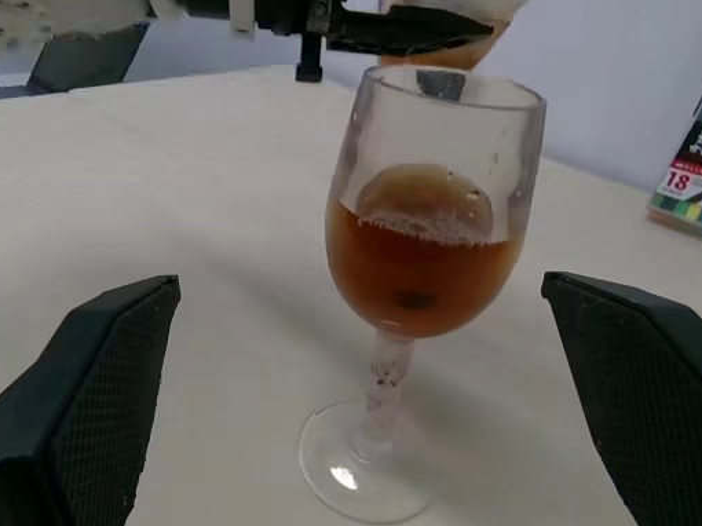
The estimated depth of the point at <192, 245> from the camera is 15.5 inches.
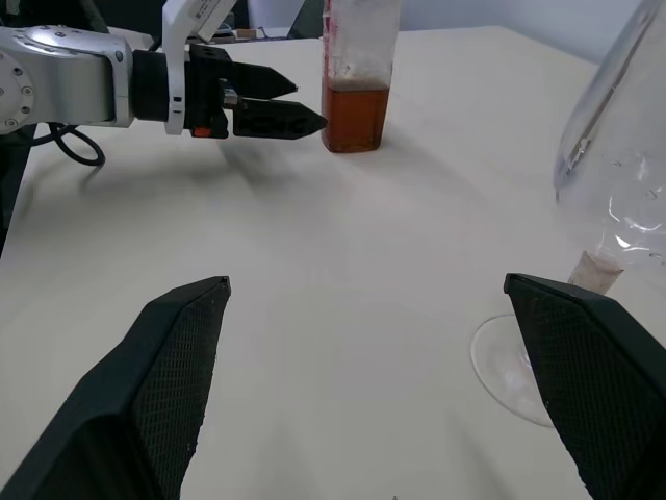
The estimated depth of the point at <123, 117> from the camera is 11.7 inches.
